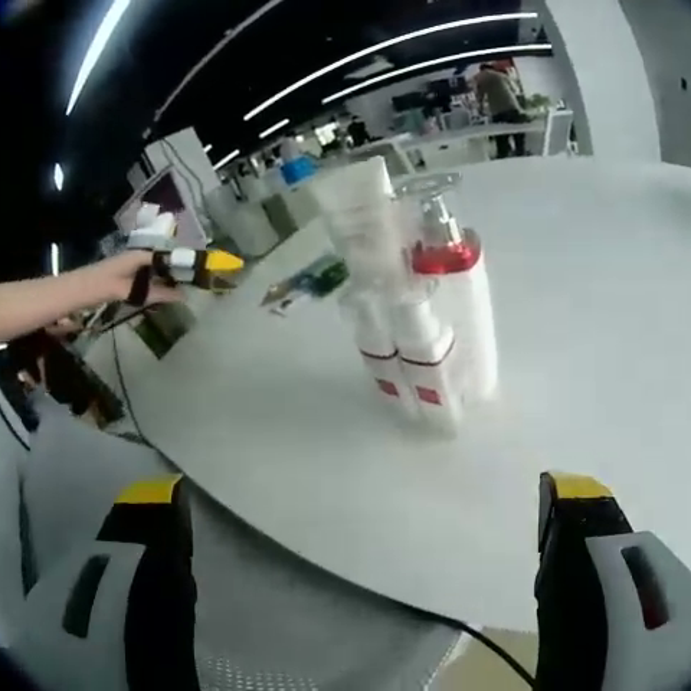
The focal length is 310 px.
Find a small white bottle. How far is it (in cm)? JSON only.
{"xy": [426, 341], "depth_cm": 16.0}
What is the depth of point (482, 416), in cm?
21.7
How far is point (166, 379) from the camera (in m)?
0.49
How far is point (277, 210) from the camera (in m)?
3.42
